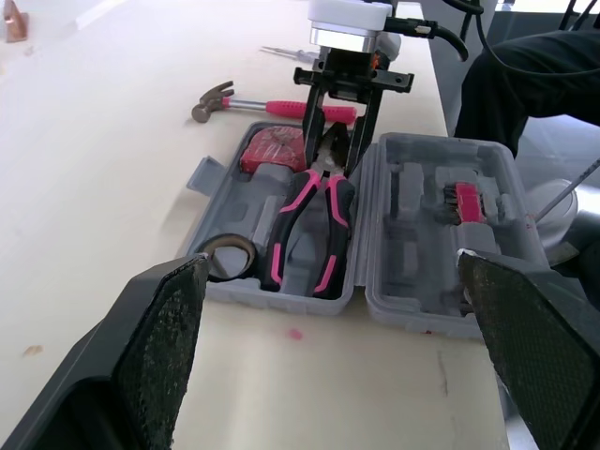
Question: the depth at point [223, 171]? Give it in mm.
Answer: Point [223, 171] appears at a camera distance of 312mm.

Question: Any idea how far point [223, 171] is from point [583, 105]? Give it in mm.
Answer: Point [223, 171] and point [583, 105] sit about 1044mm from each other.

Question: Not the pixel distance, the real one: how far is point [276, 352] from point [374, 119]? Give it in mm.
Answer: The distance of point [276, 352] from point [374, 119] is about 183mm.

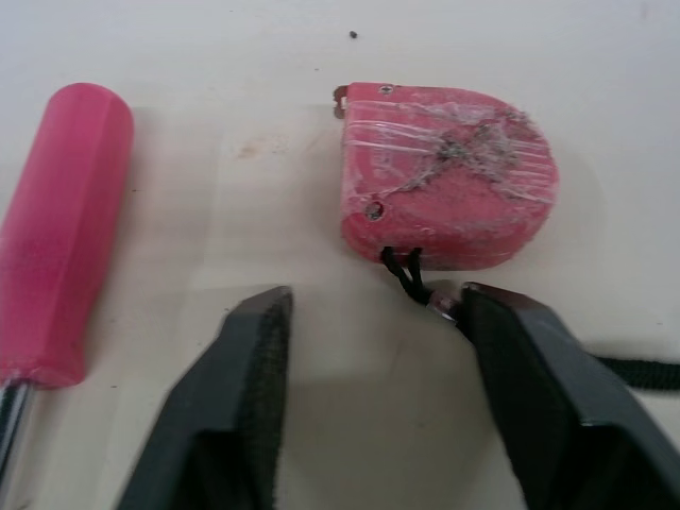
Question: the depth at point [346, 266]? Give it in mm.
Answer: Point [346, 266] appears at a camera distance of 114mm.

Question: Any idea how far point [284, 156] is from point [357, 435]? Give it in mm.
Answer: Point [284, 156] and point [357, 435] sit about 82mm from each other.

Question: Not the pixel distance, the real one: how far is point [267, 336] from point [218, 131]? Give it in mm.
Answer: The distance of point [267, 336] from point [218, 131] is about 86mm.

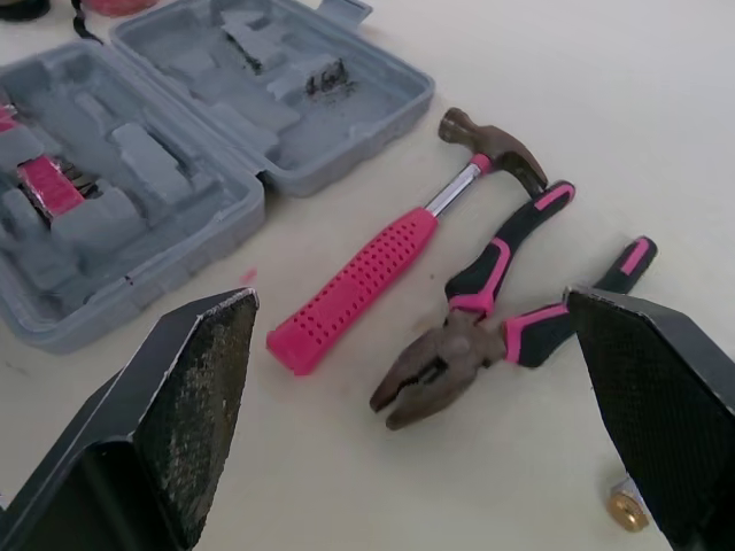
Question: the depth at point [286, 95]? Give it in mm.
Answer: Point [286, 95] appears at a camera distance of 278mm.

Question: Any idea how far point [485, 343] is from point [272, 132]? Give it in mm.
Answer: Point [485, 343] and point [272, 132] sit about 169mm from each other.

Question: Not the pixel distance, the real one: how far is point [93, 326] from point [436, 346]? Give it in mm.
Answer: The distance of point [93, 326] from point [436, 346] is about 142mm.

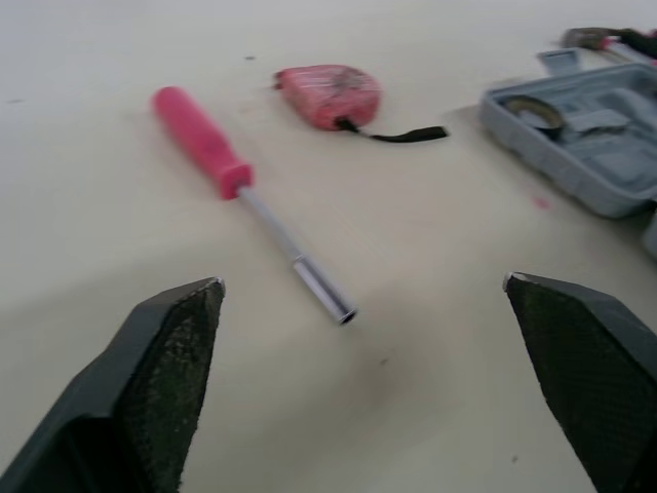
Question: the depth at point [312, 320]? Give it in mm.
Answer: Point [312, 320] appears at a camera distance of 150mm.

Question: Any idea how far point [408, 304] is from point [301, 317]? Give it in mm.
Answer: Point [408, 304] and point [301, 317] sit about 42mm from each other.

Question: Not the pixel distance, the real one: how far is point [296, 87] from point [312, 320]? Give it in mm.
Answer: The distance of point [296, 87] from point [312, 320] is about 158mm.

